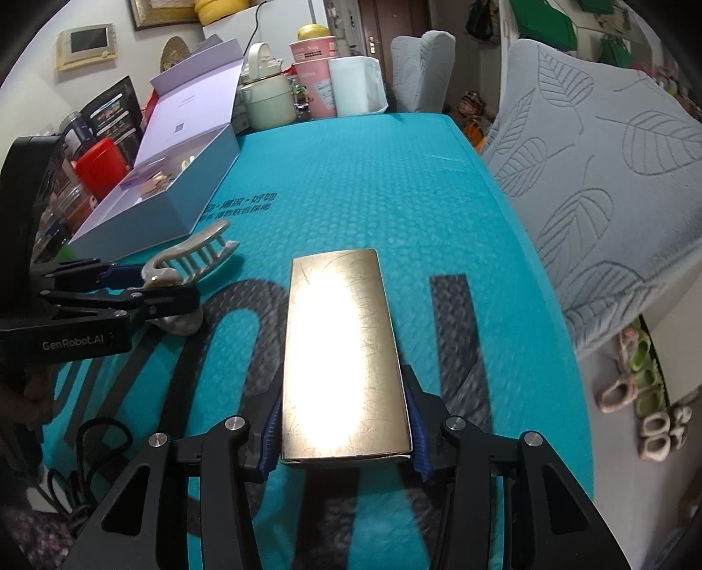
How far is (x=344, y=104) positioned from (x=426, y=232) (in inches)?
14.13

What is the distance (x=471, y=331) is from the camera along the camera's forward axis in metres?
0.136

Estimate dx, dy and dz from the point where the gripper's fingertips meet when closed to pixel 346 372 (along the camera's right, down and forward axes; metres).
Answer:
(-0.001, -0.010, -0.032)

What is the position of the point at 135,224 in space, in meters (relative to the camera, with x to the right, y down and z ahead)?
(-0.232, -0.083, 0.224)

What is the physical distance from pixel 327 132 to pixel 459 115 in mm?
2249

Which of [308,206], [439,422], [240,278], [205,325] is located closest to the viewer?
[439,422]

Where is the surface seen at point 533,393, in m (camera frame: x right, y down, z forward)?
(0.095, 0.047, 0.107)

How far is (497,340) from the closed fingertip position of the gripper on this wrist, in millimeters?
83

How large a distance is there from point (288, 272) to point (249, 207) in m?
0.116

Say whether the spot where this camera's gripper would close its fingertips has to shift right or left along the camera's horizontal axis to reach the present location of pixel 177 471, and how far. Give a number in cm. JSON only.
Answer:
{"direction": "left", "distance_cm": 5.2}

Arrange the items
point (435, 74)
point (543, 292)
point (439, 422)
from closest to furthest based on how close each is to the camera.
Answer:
point (439, 422) < point (543, 292) < point (435, 74)

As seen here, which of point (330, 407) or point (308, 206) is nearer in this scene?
point (330, 407)

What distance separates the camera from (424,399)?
0.289 feet

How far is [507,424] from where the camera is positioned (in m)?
0.101

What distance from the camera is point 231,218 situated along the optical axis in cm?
24.7

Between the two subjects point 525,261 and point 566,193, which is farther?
point 566,193

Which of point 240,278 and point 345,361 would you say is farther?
point 240,278

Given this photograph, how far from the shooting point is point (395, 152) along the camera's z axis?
0.281m

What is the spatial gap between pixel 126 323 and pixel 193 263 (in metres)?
0.098

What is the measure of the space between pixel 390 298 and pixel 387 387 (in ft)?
0.251

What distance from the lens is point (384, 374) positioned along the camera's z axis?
9.5 centimetres

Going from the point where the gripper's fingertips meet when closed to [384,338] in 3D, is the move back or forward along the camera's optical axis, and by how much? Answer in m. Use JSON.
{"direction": "back", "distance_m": 0.025}

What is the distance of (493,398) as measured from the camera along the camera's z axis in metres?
0.111

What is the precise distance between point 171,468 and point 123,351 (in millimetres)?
70

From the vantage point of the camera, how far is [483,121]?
146.3 centimetres

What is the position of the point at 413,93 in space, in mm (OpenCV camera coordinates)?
(156, -480, 479)

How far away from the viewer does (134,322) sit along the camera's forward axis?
10.3 centimetres
